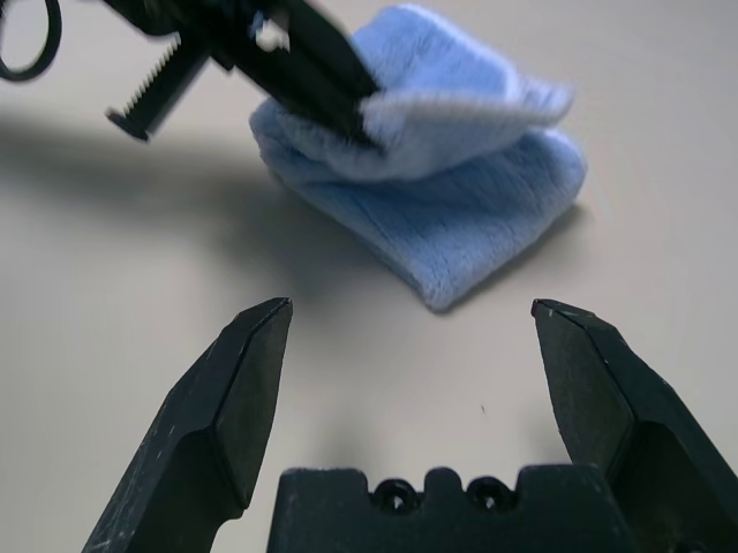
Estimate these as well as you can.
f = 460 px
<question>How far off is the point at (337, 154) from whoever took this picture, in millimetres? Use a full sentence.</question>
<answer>From where the picture was taken, the point at (337, 154) is about 199 millimetres away.</answer>
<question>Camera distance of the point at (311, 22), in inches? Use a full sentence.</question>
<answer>The z-distance from the camera to the point at (311, 22) is 6.3 inches.</answer>
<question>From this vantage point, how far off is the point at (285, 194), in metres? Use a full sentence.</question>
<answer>The camera is separated from the point at (285, 194) by 0.247 metres.</answer>
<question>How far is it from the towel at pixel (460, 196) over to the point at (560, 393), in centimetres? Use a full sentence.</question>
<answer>distance from the towel at pixel (460, 196) to the point at (560, 393) is roughly 13.3 centimetres</answer>
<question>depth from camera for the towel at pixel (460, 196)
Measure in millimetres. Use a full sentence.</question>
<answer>The towel at pixel (460, 196) lies at roughly 219 millimetres from the camera.</answer>
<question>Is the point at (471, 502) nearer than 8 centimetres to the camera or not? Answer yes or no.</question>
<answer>yes</answer>
